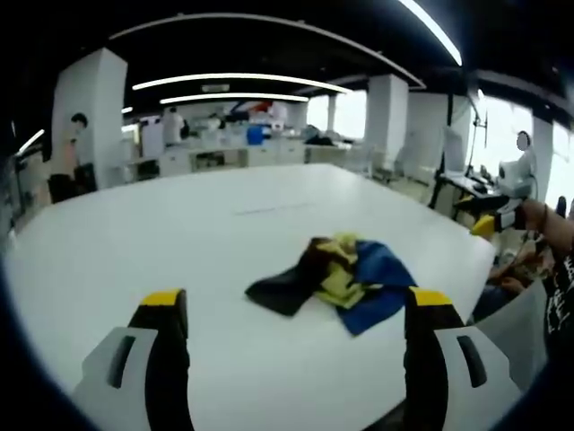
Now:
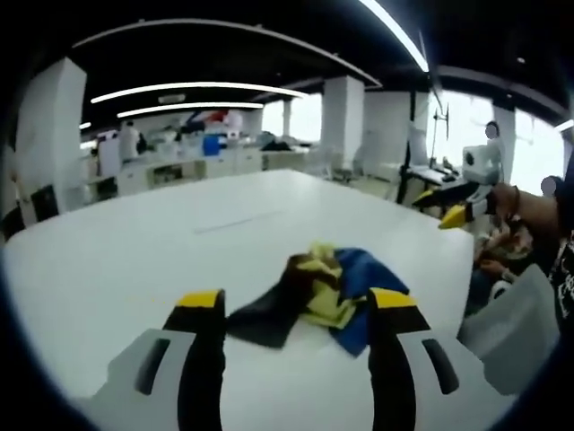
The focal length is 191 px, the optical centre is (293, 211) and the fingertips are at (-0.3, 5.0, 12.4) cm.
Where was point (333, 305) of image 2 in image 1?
[343, 286]
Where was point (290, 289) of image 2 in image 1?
[309, 267]
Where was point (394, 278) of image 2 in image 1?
[406, 274]
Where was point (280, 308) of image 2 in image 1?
[299, 282]
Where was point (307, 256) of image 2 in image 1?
[328, 240]
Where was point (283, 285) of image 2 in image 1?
[304, 263]
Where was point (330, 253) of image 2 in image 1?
[352, 242]
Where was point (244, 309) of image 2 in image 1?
[270, 279]
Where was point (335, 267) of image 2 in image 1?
[352, 253]
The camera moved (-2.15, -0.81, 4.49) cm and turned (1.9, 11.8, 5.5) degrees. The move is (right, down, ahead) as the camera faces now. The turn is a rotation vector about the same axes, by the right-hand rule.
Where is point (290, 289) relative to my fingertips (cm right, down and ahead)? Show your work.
Match in image 1: (309, 267)
Lens distortion: too large to triangulate
Depth ≈ 25.7 cm
Right of the camera ≈ -0.6 cm
Down from the camera ≈ 11.2 cm
Offset = (right, down, depth) - fingertips = (-0.6, 11.2, 25.7) - (-0.3, 5.0, 12.4) = (-0.3, 6.2, 13.3) cm
Between the fingers? no
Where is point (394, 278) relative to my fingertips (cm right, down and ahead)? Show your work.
Match in image 1: (406, 274)
Lens distortion: too large to triangulate
Depth ≈ 29.8 cm
Right of the camera ≈ 18.3 cm
Down from the camera ≈ 12.3 cm
Offset = (right, down, depth) - fingertips = (18.3, 12.3, 29.8) - (-0.3, 5.0, 12.4) = (18.6, 7.3, 17.4) cm
Between the fingers? no
